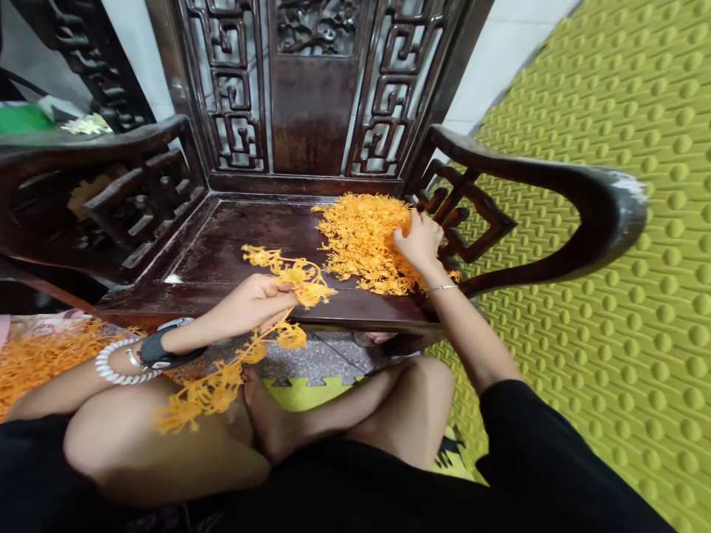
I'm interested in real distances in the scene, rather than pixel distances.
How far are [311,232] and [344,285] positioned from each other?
19.6cm

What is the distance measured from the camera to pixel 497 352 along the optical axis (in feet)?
1.066

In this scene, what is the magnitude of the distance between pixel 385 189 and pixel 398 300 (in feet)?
1.429

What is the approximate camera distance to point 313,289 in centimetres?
20.9

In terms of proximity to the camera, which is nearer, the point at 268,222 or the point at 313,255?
the point at 313,255

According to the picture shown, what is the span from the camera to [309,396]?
549mm

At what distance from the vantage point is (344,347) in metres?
0.667

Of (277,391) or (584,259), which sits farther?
(277,391)

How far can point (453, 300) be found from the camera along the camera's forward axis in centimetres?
36.1

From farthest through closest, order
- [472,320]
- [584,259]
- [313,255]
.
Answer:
[313,255] → [472,320] → [584,259]

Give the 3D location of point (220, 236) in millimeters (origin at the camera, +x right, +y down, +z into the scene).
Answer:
(-298, -88, 469)

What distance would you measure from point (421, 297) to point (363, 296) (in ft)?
0.338

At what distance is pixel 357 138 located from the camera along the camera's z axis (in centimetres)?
54.3

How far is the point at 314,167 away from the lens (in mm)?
583

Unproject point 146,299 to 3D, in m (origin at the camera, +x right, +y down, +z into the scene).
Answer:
(-0.337, 0.072, 0.318)

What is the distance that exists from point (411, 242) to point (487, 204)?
0.431 feet

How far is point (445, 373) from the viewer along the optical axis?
0.555m

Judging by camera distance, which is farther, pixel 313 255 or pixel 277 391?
pixel 277 391

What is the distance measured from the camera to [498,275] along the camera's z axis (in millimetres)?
394

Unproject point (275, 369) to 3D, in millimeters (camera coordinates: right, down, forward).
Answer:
(-206, 349, 576)

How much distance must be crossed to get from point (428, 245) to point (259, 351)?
12.90 inches

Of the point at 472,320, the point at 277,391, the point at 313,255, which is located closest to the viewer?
the point at 472,320

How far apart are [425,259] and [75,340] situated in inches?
32.51
